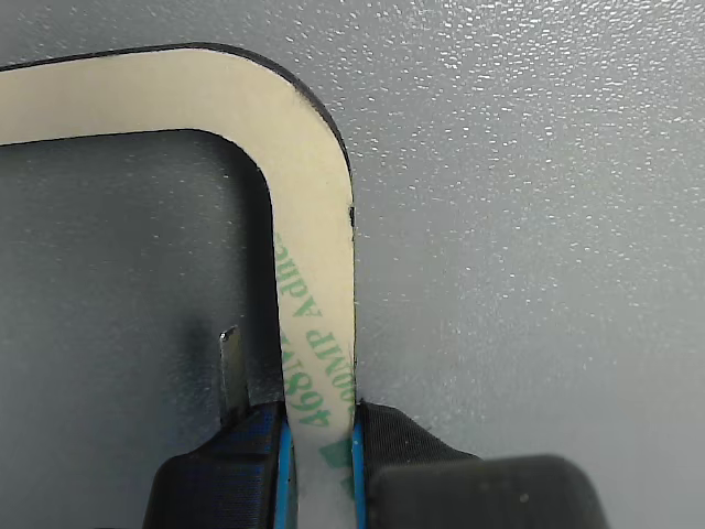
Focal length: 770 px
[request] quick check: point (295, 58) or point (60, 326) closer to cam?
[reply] Point (295, 58).
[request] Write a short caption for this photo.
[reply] A gripper holds a curved, paper-backed strip above a grey surface.
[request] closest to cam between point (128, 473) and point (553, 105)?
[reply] Point (553, 105).
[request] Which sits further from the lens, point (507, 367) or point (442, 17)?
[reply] Point (507, 367).
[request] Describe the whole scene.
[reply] A flat cream-coloured piece with dark edges and a rounded corner runs from the left side down to the bottom of the view, where two black gripper fingers with blue inner edges hold it. Green printing, including the characters 468, shows on its lower part. Behind it is a grey, finely textured surface that looks darker on the left, with a thin metallic piece sticking up near the left finger.
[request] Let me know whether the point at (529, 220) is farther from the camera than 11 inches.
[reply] No.
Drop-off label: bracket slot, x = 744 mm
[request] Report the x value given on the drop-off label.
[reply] The drop-off label gives an x value of 744 mm.
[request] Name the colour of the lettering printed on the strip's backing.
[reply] Green
